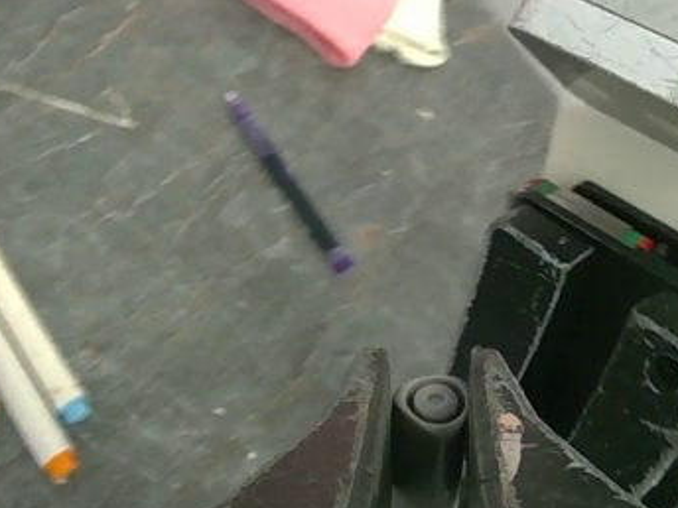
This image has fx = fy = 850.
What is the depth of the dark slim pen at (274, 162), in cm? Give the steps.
Real span ≈ 11.3 cm
Opposite edges: (229, 95), (345, 268)
Apparent span = sqrt((345 - 229)^2 + (268 - 95)^2) = 208 px
Distance from the camera = focal length * real span / apparent span = 850 * 11.3 / 208 = 46.2 cm
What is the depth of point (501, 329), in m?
0.18
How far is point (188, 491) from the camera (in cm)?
33.6
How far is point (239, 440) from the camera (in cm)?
35.9
